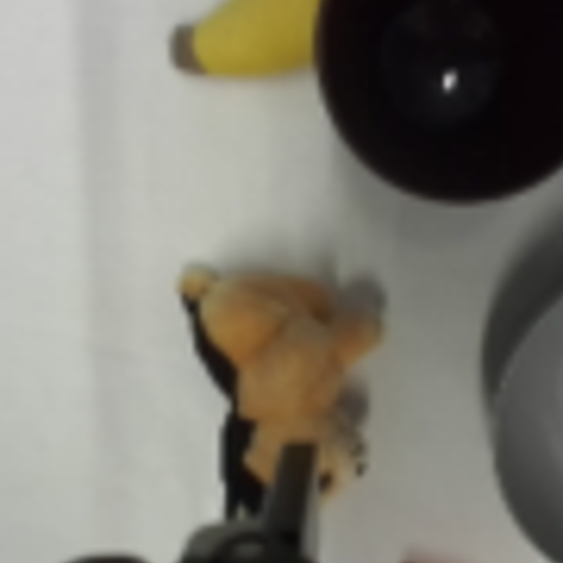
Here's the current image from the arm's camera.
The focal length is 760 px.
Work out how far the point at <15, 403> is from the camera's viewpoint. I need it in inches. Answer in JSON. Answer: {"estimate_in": 17.0}
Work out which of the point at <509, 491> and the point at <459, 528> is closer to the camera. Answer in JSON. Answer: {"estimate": "point at <509, 491>"}
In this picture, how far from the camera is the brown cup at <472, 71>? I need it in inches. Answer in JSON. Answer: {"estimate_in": 13.9}
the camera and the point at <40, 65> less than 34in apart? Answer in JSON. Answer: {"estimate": true}
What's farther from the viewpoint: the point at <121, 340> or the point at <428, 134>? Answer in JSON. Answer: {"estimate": "point at <121, 340>"}
